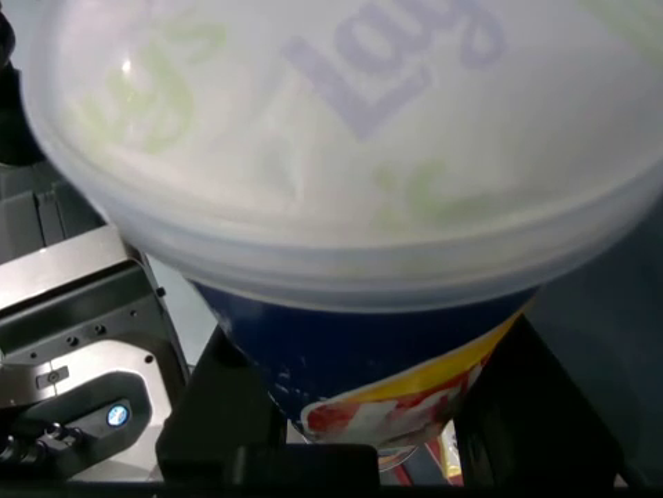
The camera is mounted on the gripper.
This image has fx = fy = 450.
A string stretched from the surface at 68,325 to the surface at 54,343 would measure 1.9 cm.
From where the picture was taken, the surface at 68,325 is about 40.5 cm away.
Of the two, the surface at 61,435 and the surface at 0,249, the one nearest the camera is the surface at 61,435.
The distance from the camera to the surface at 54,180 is 46.0 cm.
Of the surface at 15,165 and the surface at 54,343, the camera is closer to the surface at 54,343.
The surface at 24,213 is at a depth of 43.7 cm.
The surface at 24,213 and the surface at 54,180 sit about 4.6 cm from each other.
